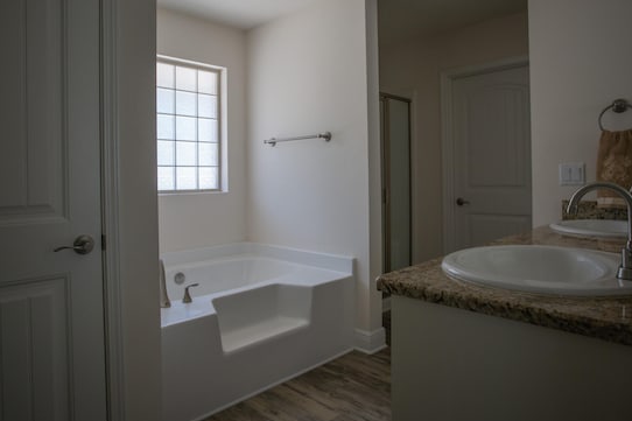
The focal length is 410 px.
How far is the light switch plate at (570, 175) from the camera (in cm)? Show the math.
Endpoints: (558, 173), (585, 173)
True span ~ 13.5 cm
Span in the image = 585 - 558 = 27 px
Distance from the camera = focal length * true span / span in the image = 410 * 13.5 / 27 = 205.0 cm
